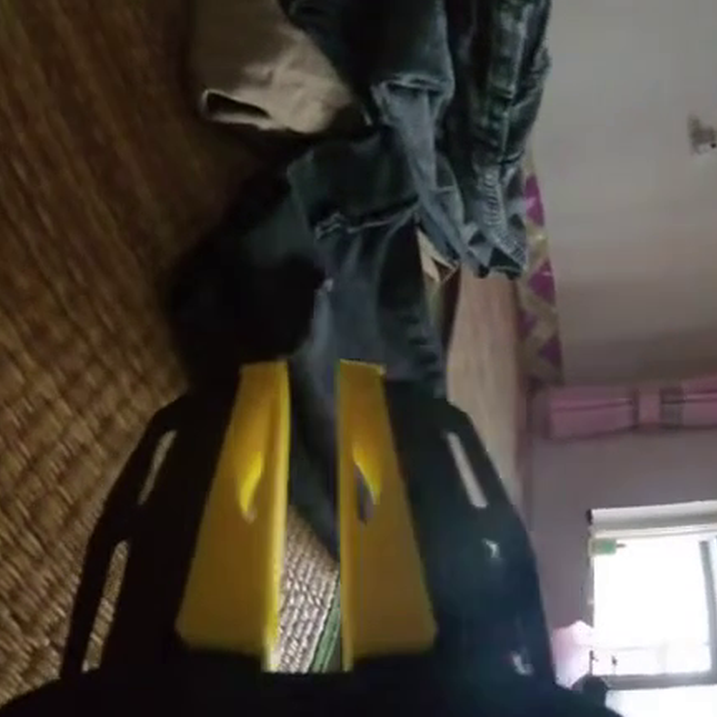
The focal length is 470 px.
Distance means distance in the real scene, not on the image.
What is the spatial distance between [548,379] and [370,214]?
2529 millimetres

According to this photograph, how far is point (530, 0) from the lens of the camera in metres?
0.164

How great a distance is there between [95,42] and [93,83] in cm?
2.0

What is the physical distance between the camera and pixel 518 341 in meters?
2.086

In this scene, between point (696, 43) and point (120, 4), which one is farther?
point (696, 43)

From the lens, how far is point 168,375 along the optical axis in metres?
0.171

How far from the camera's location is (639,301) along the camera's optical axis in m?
2.160

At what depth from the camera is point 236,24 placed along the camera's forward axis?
6.82 inches

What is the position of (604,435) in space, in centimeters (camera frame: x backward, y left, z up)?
(-226.3, -128.8, -39.8)

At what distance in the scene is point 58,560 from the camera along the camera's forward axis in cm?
11.7

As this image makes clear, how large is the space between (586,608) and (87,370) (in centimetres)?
216.3

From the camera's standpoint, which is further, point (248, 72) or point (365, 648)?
point (248, 72)

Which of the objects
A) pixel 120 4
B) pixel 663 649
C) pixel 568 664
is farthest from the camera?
pixel 663 649

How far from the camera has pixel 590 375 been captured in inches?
98.89

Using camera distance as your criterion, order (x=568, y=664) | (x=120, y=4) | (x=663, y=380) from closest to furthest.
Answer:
1. (x=120, y=4)
2. (x=568, y=664)
3. (x=663, y=380)

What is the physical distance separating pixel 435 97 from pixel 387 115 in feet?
0.097

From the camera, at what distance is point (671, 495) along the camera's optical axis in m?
1.910

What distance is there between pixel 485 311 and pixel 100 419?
3.553ft

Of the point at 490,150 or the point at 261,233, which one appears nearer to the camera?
the point at 261,233

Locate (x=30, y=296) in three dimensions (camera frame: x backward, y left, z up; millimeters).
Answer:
(-119, 98, 19)

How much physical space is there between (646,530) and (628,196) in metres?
1.521

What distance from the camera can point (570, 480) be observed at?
216.3 centimetres

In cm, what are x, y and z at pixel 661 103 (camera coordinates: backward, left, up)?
(-155.7, -127.1, 103.9)
